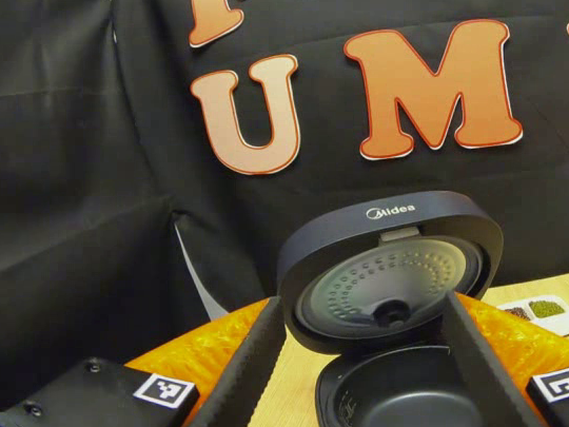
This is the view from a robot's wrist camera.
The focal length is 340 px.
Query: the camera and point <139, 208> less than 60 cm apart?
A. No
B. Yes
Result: A.
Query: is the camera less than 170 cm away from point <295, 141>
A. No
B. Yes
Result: B.
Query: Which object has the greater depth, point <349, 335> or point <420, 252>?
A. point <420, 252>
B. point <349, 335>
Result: B.
